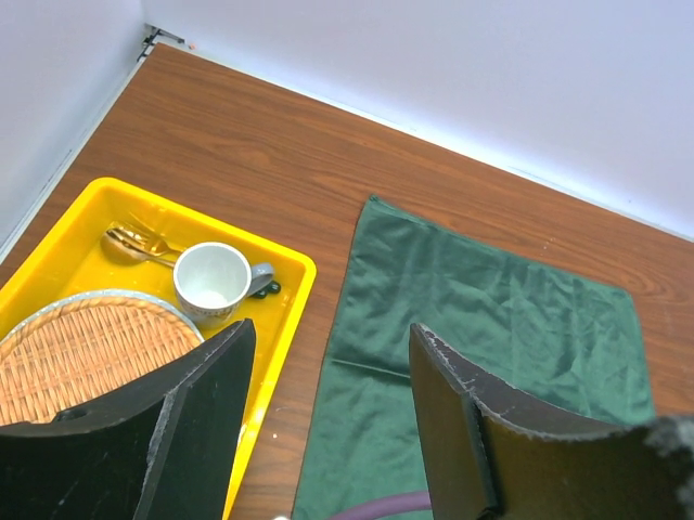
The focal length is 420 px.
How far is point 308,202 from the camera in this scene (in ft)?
1.896

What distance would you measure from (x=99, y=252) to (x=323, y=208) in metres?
0.274

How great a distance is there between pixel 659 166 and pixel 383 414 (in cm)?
66.2

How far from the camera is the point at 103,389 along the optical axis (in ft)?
1.203

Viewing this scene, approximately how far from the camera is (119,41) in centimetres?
59.5

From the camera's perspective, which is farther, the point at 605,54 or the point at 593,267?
the point at 593,267

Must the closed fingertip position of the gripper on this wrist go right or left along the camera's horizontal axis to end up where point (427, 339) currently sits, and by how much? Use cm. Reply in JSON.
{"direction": "right", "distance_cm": 3.0}

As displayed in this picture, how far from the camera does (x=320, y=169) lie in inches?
24.11

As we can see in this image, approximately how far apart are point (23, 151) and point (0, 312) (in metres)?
0.205

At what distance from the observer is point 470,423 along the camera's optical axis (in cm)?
7.6

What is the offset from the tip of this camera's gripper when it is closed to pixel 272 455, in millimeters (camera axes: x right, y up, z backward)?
(-72, -165, -267)

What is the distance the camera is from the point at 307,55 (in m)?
0.657

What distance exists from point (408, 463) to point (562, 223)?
49.8 centimetres

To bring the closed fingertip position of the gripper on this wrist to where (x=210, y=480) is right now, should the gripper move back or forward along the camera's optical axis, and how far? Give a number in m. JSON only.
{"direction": "back", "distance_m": 0.046}

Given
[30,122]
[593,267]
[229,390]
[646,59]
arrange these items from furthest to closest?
[593,267]
[646,59]
[30,122]
[229,390]

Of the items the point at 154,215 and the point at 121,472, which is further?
the point at 154,215

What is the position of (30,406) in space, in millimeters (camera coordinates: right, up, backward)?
(-266, -118, -344)

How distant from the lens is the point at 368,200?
0.610 meters

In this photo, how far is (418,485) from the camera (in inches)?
17.48

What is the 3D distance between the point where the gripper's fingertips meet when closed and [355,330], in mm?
363

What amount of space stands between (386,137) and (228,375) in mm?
629

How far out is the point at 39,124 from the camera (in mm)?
468

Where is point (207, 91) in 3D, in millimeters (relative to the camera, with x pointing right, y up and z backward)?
(-216, 253, -618)

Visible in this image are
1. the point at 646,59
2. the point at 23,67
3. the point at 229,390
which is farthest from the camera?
the point at 646,59

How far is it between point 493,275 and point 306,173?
1.016ft

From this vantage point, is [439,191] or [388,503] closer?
[388,503]

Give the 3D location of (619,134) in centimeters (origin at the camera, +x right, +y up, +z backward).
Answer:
(44.1, 21.4, -69.3)
